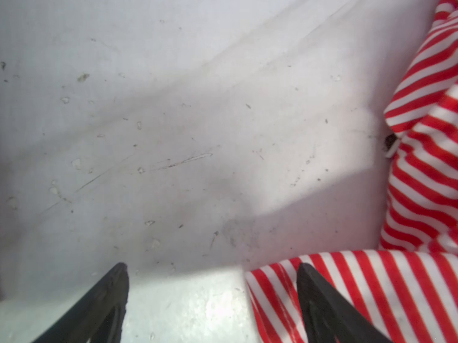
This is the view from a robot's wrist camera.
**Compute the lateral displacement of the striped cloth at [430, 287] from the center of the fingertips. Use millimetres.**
96 to the right

